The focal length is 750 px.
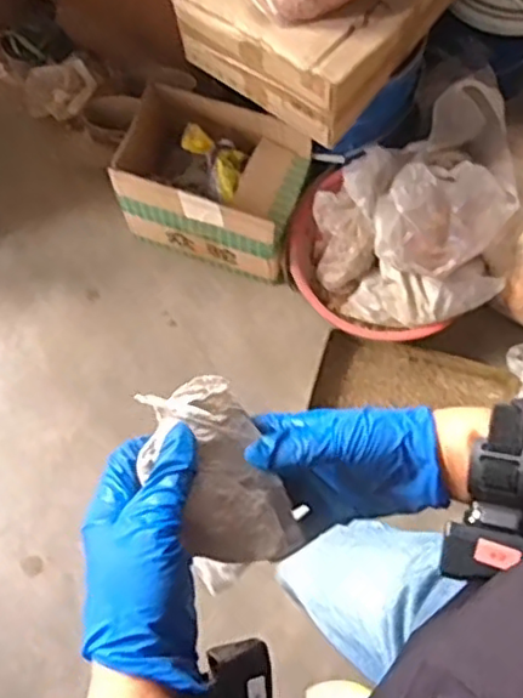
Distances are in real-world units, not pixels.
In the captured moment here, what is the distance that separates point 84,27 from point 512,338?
1.192 meters

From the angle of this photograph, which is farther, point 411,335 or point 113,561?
point 411,335

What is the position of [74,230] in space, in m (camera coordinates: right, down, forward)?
(-0.402, -0.261, 1.647)

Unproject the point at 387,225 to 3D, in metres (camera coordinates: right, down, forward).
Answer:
(0.231, -0.226, 1.342)

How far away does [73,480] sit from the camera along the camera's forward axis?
152.0 cm

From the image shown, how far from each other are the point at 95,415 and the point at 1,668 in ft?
1.587

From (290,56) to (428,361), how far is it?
712 mm

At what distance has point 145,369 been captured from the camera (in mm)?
1583

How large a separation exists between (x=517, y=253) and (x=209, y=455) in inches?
42.49

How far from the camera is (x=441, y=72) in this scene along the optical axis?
158.8 centimetres

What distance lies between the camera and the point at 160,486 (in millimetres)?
411

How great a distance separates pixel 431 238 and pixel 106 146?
2.518 ft

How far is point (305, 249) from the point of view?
5.156ft

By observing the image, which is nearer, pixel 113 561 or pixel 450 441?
pixel 113 561

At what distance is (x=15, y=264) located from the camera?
1.654 metres

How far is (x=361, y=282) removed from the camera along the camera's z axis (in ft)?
4.784

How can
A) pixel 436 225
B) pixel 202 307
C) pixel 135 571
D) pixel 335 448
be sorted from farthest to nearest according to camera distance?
1. pixel 202 307
2. pixel 436 225
3. pixel 335 448
4. pixel 135 571

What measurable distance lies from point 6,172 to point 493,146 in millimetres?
1068

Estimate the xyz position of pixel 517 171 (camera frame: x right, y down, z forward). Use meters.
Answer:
(0.476, -0.330, 1.348)

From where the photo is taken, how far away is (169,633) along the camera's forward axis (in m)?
0.386

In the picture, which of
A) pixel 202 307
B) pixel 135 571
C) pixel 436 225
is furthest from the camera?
pixel 202 307

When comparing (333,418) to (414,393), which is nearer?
(333,418)

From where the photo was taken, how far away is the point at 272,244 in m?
1.418
